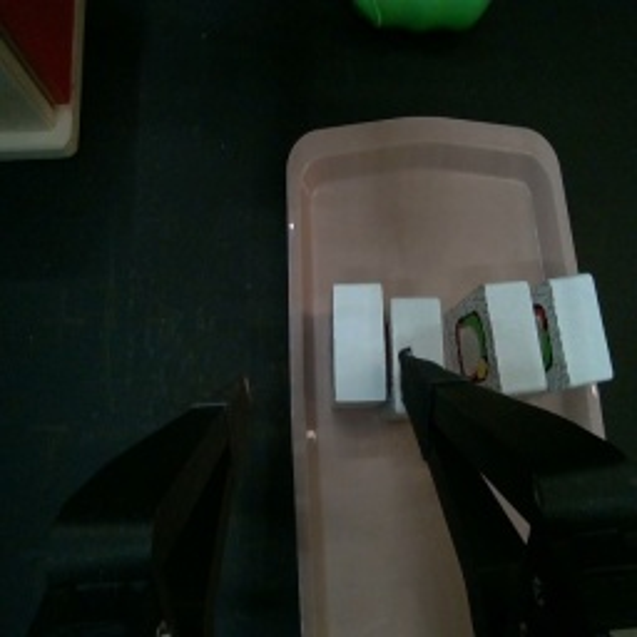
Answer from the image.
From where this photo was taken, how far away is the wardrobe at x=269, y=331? Not in view.
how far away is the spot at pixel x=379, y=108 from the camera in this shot 21.6 centimetres.
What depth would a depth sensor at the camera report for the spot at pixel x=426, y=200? 21.1 centimetres.
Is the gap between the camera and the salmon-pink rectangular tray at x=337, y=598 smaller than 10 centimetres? No.
